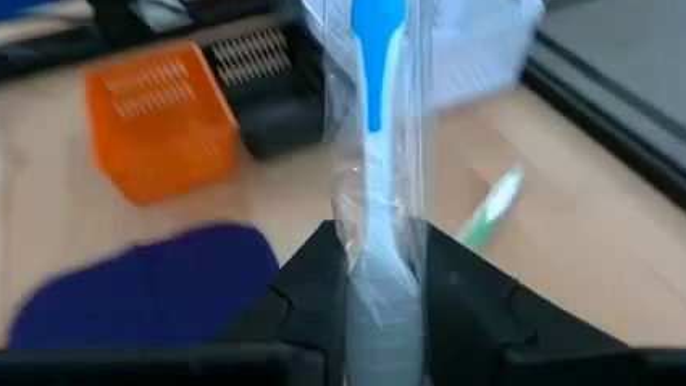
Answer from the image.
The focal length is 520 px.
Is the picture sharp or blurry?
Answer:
The picture is blurry, especially in the background.
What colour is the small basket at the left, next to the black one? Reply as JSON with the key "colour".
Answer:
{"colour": "orange"}
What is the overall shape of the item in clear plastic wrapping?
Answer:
Long and narrow
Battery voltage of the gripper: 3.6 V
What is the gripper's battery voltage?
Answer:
3.6 V
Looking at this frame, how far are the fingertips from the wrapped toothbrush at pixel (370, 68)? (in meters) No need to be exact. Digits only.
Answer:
0.04
